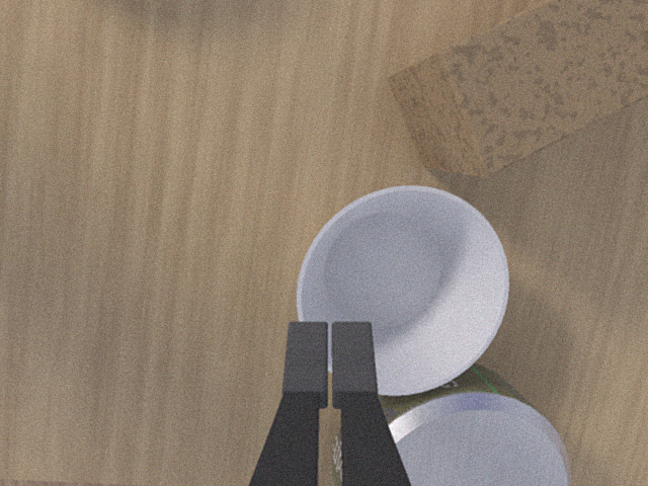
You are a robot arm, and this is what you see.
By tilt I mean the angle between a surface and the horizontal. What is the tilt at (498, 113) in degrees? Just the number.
0
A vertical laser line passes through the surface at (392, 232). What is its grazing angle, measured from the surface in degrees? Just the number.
90
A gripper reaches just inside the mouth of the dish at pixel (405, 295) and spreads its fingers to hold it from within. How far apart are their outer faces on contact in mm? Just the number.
66
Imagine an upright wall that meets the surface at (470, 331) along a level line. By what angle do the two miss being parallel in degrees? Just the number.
20
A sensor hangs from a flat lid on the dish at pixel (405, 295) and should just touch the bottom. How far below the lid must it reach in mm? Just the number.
29
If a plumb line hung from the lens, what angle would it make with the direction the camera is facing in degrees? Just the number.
14
